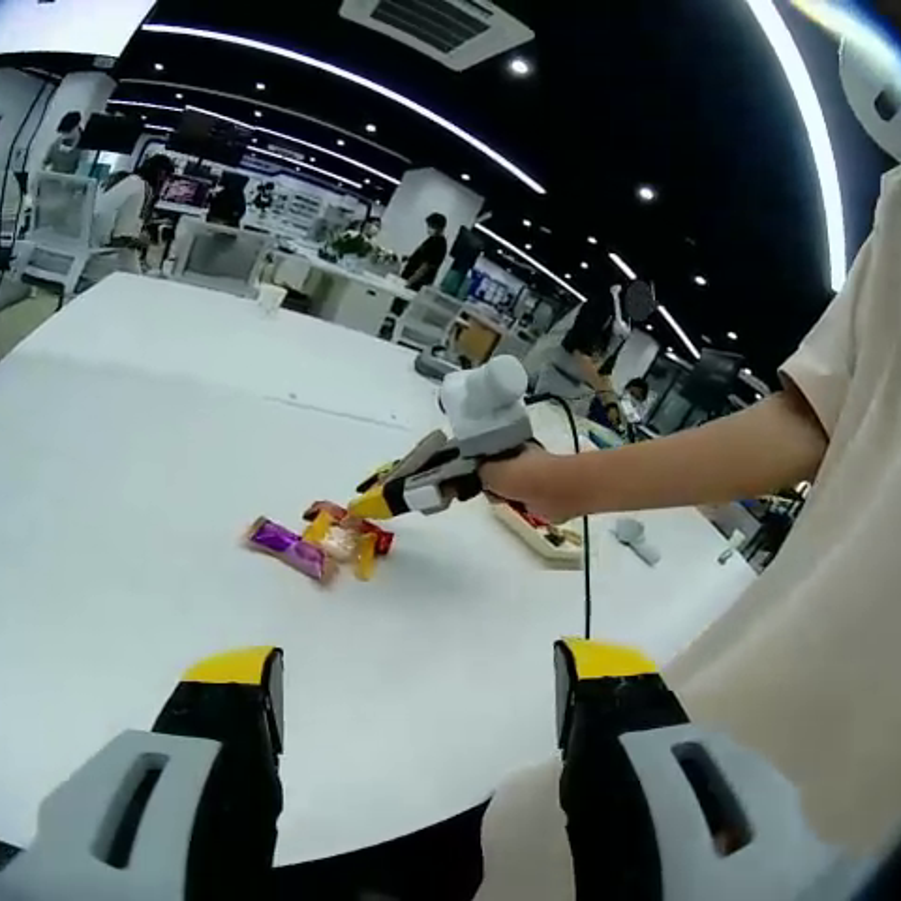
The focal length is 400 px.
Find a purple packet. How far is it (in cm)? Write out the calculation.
Location: (269, 535)
Opposite edges: (249, 528), (335, 571)
Apparent size = sqrt((335 - 249)**2 + (571 - 528)**2) = 96 px
Real size ~ 8.8 cm
Depth = focal length * real size / apparent size = 400 * 8.8 / 96 = 36.7 cm
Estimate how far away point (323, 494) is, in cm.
45.3
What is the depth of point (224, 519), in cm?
34.8
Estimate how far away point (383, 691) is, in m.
0.274
